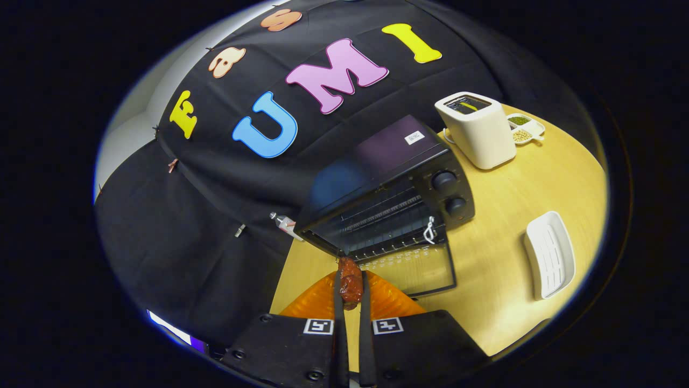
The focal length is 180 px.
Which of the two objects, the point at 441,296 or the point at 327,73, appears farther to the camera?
the point at 327,73

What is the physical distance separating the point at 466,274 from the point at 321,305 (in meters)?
0.266

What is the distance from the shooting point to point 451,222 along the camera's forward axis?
282 millimetres

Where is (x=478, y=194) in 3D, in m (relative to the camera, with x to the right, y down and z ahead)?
(0.278, -0.017, 0.309)

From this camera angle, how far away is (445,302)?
0.216m

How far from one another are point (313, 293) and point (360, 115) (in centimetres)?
73.9

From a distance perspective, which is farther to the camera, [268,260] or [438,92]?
[268,260]

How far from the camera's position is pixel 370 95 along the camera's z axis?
1.945ft

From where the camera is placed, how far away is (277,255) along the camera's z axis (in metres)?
1.022

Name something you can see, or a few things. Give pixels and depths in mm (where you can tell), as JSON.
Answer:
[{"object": "orange plate", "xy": [387, 299], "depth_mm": 91}, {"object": "small white dish", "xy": [526, 124]}, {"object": "glass door", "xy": [414, 267]}, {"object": "white toaster", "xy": [476, 131], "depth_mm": 260}, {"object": "white ribbed tray", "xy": [550, 254]}, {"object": "pale wooden tabletop", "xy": [501, 237]}]

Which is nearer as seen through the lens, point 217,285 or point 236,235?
point 217,285

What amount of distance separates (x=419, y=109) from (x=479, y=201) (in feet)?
1.796

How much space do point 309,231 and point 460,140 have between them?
0.447 m

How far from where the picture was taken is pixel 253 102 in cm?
59.8

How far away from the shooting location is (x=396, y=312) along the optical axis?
0.247ft

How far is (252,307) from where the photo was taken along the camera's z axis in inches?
27.07

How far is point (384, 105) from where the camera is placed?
0.620 m

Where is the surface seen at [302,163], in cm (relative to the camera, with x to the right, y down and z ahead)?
(-22.6, -20.8, 81.2)
